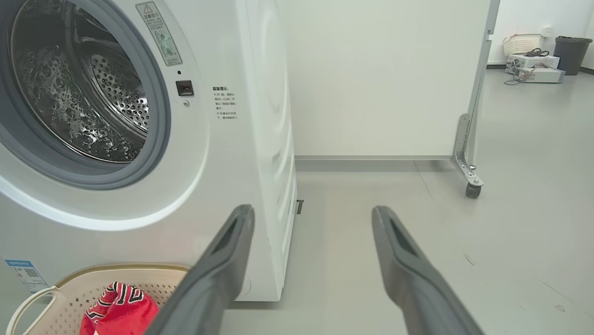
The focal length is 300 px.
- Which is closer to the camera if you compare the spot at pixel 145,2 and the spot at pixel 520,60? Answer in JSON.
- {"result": "spot at pixel 145,2"}
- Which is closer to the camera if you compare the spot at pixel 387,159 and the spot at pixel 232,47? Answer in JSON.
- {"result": "spot at pixel 232,47"}
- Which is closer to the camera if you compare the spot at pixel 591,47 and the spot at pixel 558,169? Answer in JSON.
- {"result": "spot at pixel 558,169"}
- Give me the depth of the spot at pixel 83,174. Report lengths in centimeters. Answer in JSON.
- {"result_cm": 48.1}
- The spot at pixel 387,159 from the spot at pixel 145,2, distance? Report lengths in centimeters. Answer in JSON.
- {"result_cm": 84.7}
